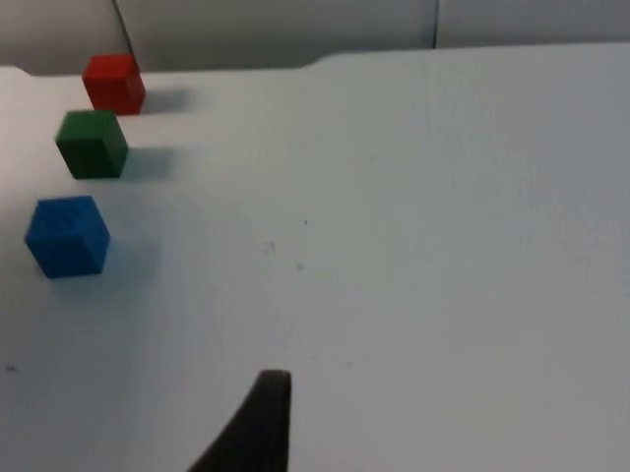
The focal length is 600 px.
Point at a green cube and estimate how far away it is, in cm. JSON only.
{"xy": [92, 143], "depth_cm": 60.5}
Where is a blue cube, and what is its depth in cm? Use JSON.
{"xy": [68, 236], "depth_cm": 51.2}
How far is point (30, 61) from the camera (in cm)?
85.0
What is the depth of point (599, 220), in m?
0.547
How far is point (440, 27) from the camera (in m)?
0.773
